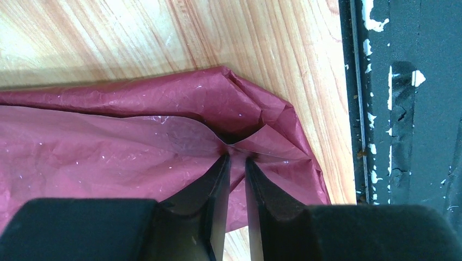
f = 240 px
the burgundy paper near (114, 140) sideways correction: 7.2 centimeters left
